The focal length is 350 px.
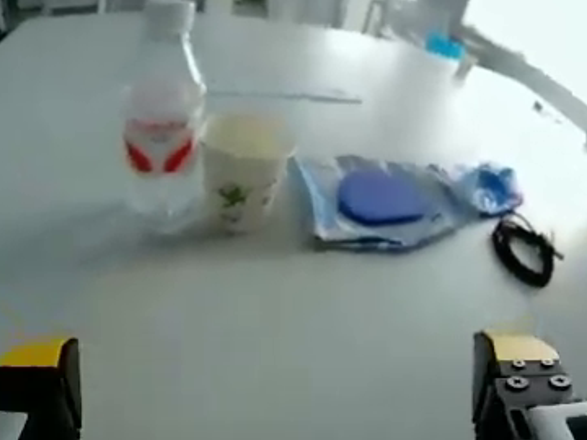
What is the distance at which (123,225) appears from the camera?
0.26 m

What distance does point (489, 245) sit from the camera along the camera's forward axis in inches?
14.36

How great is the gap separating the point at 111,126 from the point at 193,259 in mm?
221

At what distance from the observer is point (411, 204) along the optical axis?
36.2 cm

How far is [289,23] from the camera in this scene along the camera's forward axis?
0.99 meters

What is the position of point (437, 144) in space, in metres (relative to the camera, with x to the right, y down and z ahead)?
(0.244, -0.122, 0.536)

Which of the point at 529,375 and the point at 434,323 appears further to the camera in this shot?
the point at 434,323

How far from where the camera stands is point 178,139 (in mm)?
209

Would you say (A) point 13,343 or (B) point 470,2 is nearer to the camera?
(A) point 13,343

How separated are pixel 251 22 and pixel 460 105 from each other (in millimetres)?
632

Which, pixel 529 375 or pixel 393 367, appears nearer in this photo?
pixel 529 375

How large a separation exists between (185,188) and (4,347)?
0.18 meters

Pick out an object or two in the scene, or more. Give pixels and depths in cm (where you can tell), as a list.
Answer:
- white table (250, 330): 22.7 cm
- clear water bottle (162, 113)
- paper cup (243, 170): 23.6 cm
- blue packet (491, 184): 44.7 cm
- blue disc (383, 199): 35.5 cm
- coiled black cable (524, 248)

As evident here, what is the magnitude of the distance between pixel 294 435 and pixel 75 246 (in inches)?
8.22

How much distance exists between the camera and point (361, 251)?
309mm

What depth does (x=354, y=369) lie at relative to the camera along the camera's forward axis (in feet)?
0.73

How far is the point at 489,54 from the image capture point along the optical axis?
7.012 ft

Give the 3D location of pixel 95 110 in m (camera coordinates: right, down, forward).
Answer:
(-0.253, -0.138, 0.375)
